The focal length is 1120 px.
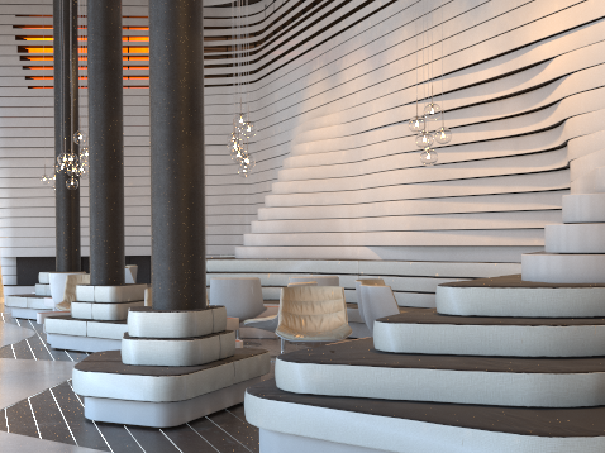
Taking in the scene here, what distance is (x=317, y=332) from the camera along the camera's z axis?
32.0ft

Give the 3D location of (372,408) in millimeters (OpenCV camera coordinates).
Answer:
(336, 870, 5341)

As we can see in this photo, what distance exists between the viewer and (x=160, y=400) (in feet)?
22.5

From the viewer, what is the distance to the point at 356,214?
1437cm

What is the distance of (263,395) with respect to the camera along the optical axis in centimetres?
580

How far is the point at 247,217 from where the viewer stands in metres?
19.8

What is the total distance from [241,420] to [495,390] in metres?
2.42

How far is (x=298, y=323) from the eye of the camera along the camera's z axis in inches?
385

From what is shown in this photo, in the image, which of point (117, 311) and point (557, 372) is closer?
point (557, 372)

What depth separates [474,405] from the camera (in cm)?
537

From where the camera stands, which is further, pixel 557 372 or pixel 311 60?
pixel 311 60

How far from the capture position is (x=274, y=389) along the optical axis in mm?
6020

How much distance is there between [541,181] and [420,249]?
2384mm

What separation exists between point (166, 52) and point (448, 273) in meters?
5.72

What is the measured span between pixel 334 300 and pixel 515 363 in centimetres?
437

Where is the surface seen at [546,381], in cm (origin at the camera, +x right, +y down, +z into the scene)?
(114, 72, 524)

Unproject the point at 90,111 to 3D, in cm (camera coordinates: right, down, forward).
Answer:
(-225, -121, 1180)

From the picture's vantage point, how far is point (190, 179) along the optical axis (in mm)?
7533

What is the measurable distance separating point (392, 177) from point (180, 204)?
6.00 meters

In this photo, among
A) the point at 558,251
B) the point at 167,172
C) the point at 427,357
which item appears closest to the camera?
the point at 427,357

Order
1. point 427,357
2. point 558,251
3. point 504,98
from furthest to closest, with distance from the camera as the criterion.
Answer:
1. point 504,98
2. point 558,251
3. point 427,357

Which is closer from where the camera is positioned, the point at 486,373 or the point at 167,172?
the point at 486,373

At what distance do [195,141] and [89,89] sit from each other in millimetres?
4620
